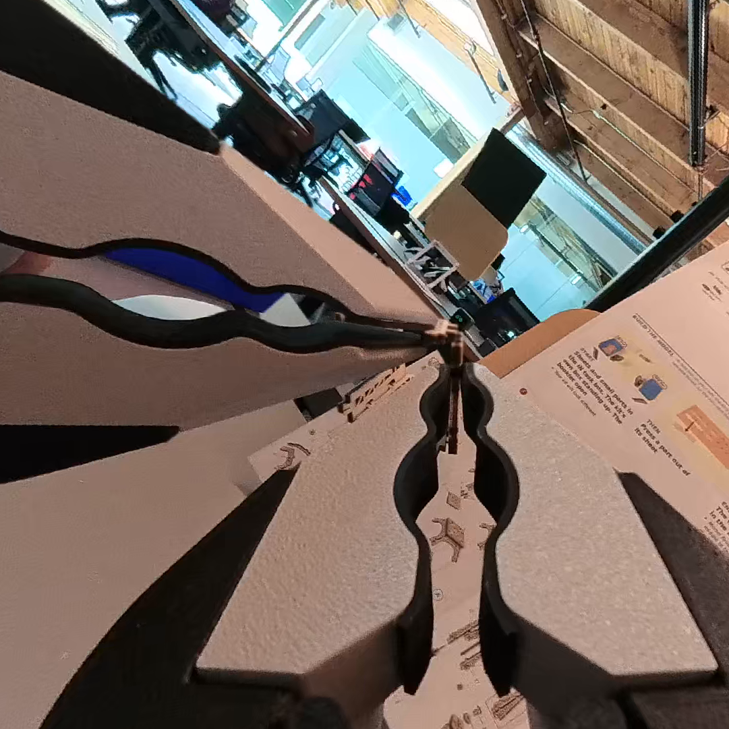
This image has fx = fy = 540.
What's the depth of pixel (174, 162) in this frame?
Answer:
approx. 0.11 metres
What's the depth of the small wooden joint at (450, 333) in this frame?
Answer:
approx. 0.15 metres
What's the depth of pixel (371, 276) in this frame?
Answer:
approx. 0.13 metres
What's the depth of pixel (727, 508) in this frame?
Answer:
approx. 0.38 metres
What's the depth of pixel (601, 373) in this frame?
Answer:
approx. 0.46 metres
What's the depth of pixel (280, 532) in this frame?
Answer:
approx. 0.08 metres
